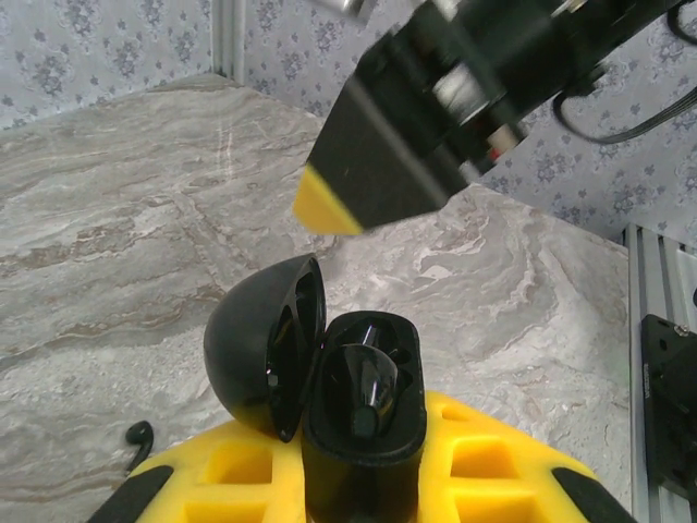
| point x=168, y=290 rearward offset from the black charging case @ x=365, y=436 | 29.8 cm. |
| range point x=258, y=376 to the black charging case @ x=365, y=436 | 1.8 cm. |
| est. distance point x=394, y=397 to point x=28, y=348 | 33.1 cm. |
